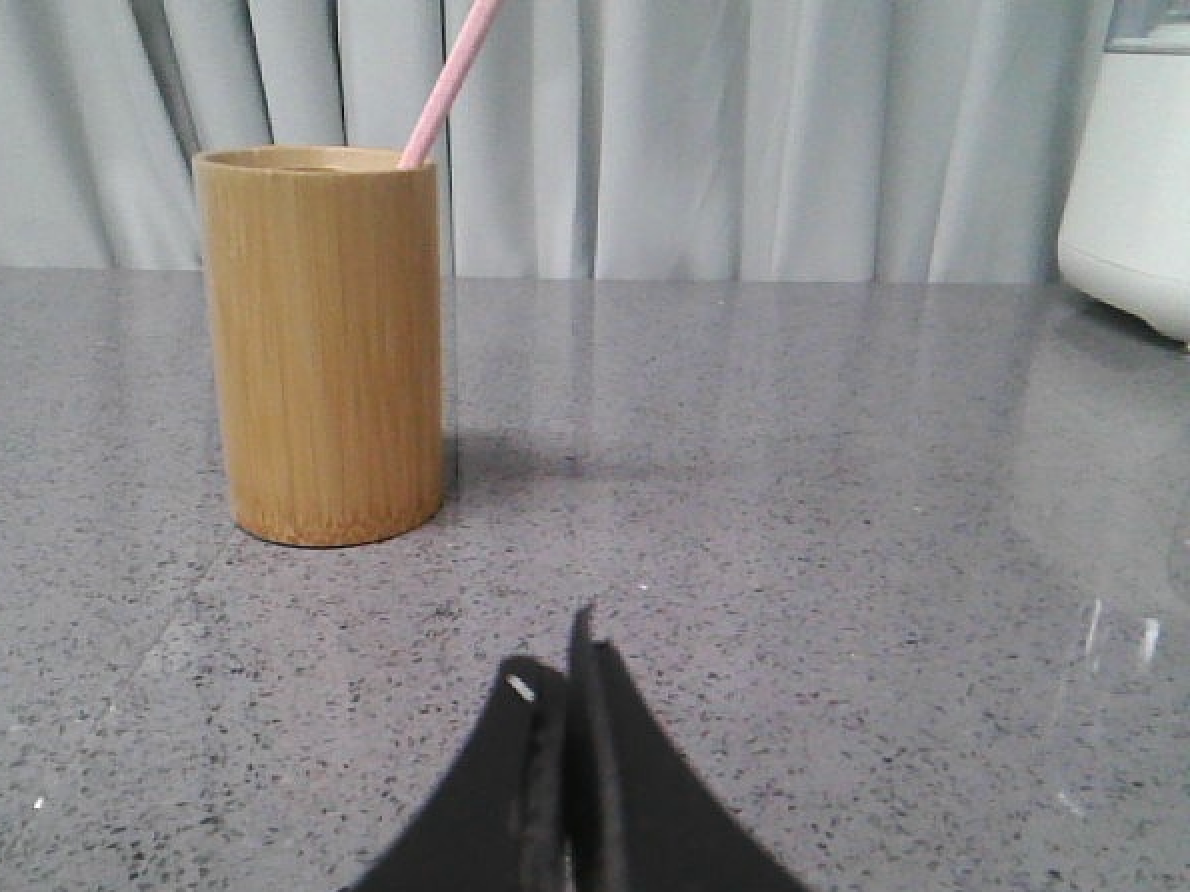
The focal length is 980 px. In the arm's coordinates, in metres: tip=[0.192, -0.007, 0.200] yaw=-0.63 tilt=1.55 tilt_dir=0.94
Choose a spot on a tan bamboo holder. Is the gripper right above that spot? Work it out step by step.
Tan bamboo holder: pixel (325, 347)
Going straight down, the gripper lands: below the image
Error right in the image ≈ -0.077 m
Error up in the image ≈ 0.219 m
Image right, in the arm's axes = (cos(yaw), sin(yaw)) = (cos(-0.63), sin(-0.63)) = (0.808, -0.589)
Image up, in the arm's axes = (-sin(yaw), cos(yaw)) = (0.589, 0.808)
Move = error right × image right + error up × image up = -0.077 × (0.808, -0.589) + 0.219 × (0.589, 0.808) = (0.067, 0.222) m
New position = tip + move = (0.192, -0.007) + (0.067, 0.222) = (0.259, 0.215) m
Length of the move = √(0.067² + 0.222²) = 0.232 m
Lined up (within 0.02 m)? 0.232 ≥ 0.02, so no
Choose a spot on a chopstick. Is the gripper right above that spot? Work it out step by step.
Chopstick: pixel (453, 85)
Going straight down, the gripper lands: below the image
Error right in the image ≈ -0.032 m
Error up in the image ≈ 0.246 m
Image right, in the arm's axes = (cos(yaw), sin(yaw)) = (cos(-0.63), sin(-0.63)) = (0.808, -0.589)
Image up, in the arm's axes = (-sin(yaw), cos(yaw)) = (0.589, 0.808)
Move = error right × image right + error up × image up = -0.032 × (0.808, -0.589) + 0.246 × (0.589, 0.808) = (0.119, 0.218) m
New position = tip + move = (0.192, -0.007) + (0.119, 0.218) = (0.311, 0.211) m
Length of the move = √(0.119² + 0.218²) = 0.248 m
Lined up (within 0.02 m)? 0.248 ≥ 0.02, so no
